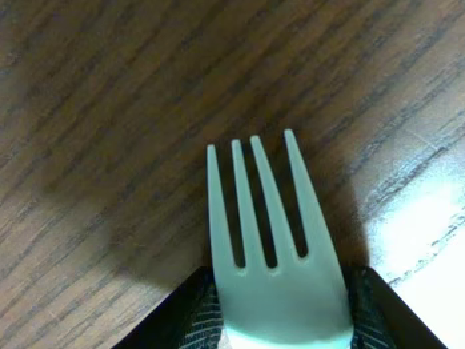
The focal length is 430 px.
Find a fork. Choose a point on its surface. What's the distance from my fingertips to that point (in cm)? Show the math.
Where the fingertips would meet: at (282, 300), depth ≈ 9.5 cm
Fork: at (283, 303), depth ≈ 8.7 cm
Ahead = object depth − fingertip depth = 8.7 − 9.5 = -0.8 cm
Right of the fingertips ≈ 0.0 cm
Down from the fingertips ≈ -0.2 cm
Total distance = √(ahead² + right² + down²) = √((-0.8)² + 0.0² + (-0.2)²) = 0.8 cm
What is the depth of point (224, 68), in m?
0.079
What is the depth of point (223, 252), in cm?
8.9
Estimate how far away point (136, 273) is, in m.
0.096
